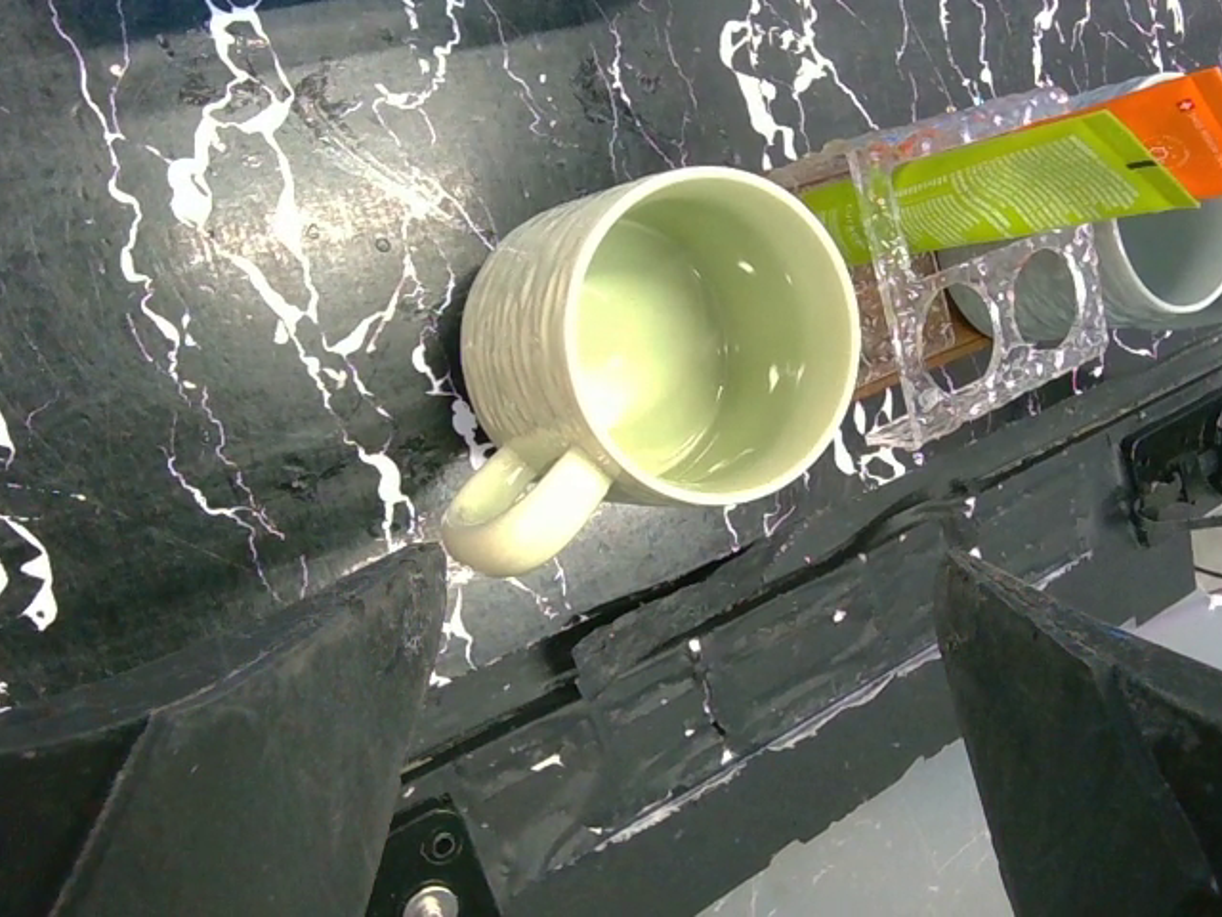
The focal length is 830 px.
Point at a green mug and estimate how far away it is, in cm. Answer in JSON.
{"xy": [661, 323], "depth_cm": 29.6}
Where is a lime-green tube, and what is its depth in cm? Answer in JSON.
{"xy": [1066, 172], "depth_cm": 21.2}
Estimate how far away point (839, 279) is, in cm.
23.8
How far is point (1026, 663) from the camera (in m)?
0.108
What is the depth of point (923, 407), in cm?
26.4
